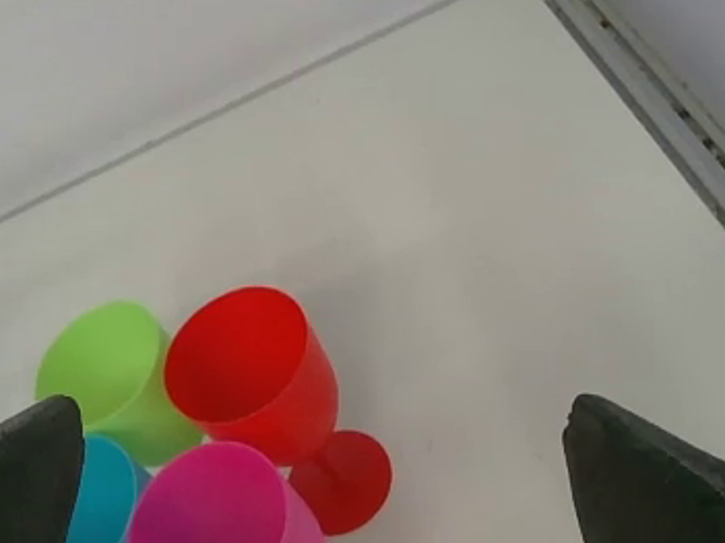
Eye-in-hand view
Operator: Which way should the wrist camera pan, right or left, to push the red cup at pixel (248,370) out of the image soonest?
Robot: Right.
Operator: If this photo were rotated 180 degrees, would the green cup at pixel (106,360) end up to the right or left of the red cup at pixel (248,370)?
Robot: Right.
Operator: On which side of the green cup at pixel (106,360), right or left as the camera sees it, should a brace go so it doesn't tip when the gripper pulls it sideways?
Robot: Right.
